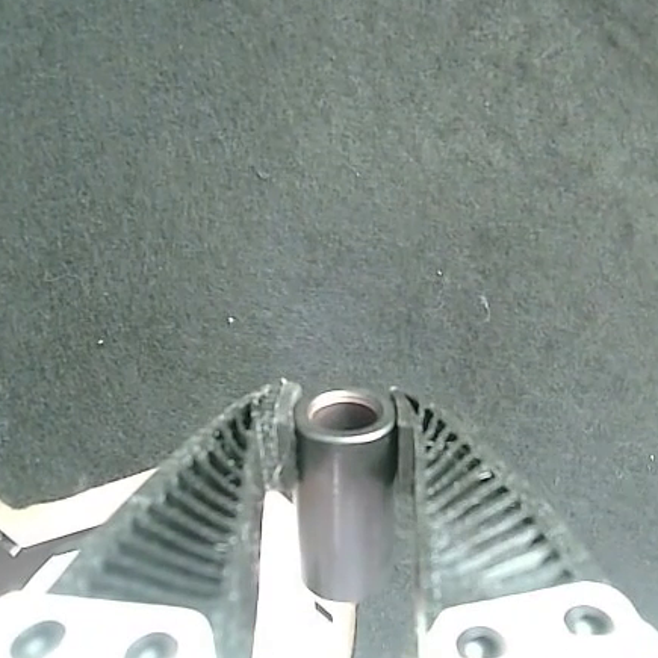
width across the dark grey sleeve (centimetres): 2
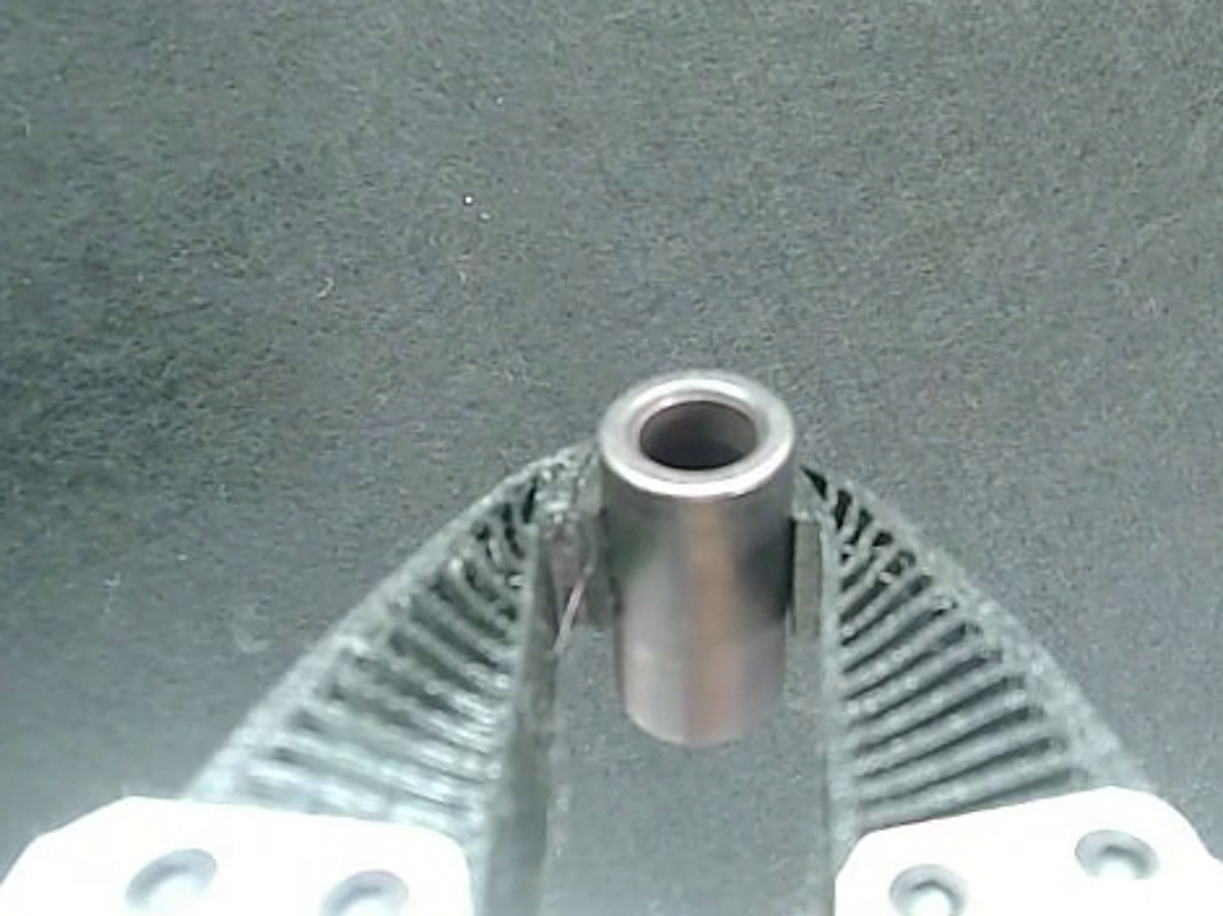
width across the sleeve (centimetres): 2
